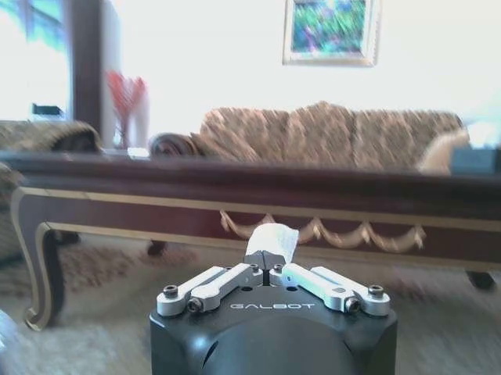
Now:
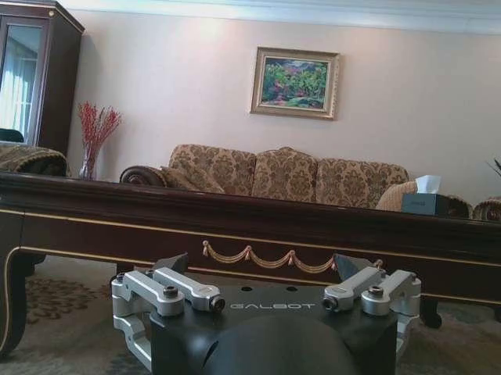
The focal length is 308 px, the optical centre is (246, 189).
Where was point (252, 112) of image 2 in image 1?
[283, 64]
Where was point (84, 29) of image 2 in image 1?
out of view
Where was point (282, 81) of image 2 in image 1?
[314, 26]
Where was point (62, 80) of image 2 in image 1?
[87, 49]
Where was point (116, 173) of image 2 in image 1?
[147, 140]
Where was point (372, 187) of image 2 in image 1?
[417, 138]
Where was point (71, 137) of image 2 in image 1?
[103, 107]
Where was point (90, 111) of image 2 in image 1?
[117, 79]
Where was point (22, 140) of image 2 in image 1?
[58, 114]
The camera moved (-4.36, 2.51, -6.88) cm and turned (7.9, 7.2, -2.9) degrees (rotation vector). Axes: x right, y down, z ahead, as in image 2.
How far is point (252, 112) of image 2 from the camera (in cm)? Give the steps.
In image 1: (283, 64)
Lens distortion: small
Without the rotation = (283, 64) rotated by (-7.9, -7.2, 2.9) degrees = (248, 113)
Disparity in x = 248 - 252 = -4 px, too small to triangulate
Estimated depth ~ 290.8 cm
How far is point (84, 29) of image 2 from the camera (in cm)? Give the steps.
In image 1: out of view, so can't triangulate
Estimated depth ~ 303.0 cm
